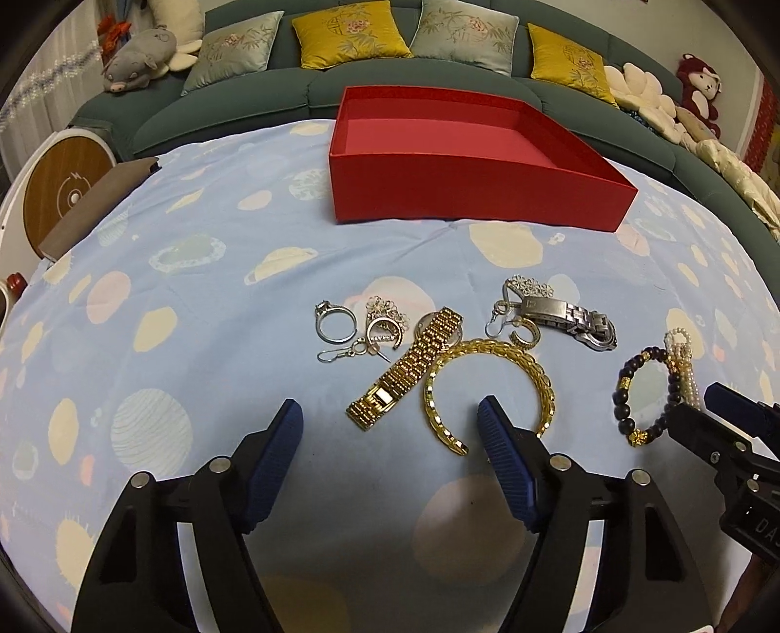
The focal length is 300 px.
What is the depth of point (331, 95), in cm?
65.4
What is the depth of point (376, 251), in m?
0.176
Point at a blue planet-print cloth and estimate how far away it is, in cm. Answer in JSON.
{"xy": [164, 341], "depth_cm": 13.6}
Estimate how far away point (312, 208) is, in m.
0.204
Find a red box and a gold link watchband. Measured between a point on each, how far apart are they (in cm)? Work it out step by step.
Red box: pixel (464, 165), depth ≈ 15.9 cm
Gold link watchband: pixel (410, 368), depth ≈ 13.2 cm
Gap in the image plane ≈ 12.0 cm
Depth gap = 15.9 − 13.2 = 2.7 cm
Straight-line distance = √(gap in the image plane² + depth gap²) = √(12.0² + 2.7²) = 12.3 cm
